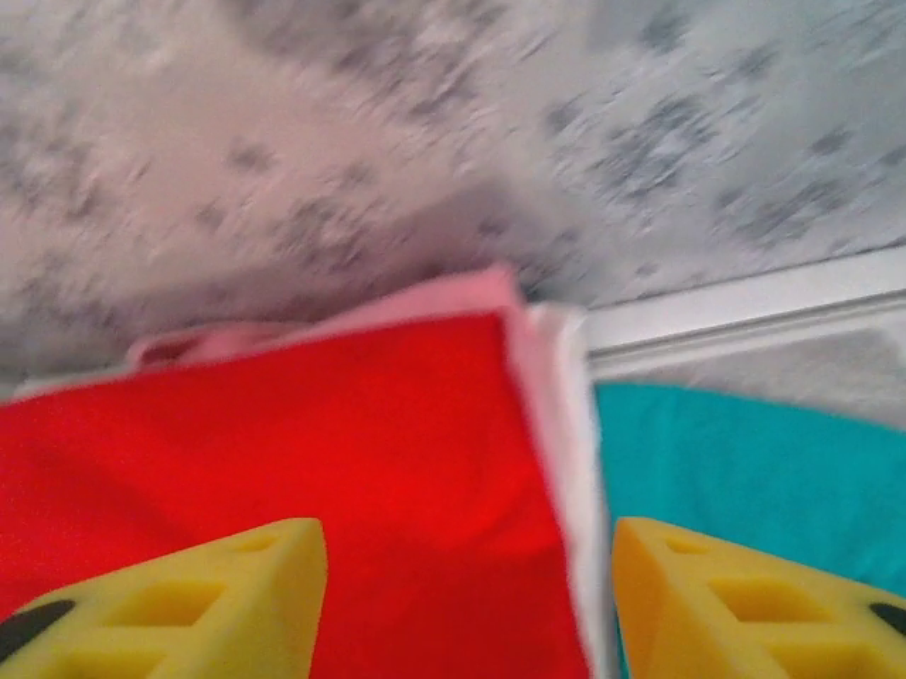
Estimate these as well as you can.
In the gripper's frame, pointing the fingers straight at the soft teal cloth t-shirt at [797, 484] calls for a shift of 0.13 metres right and 0.07 metres down.
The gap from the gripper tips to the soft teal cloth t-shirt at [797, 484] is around 0.18 metres.
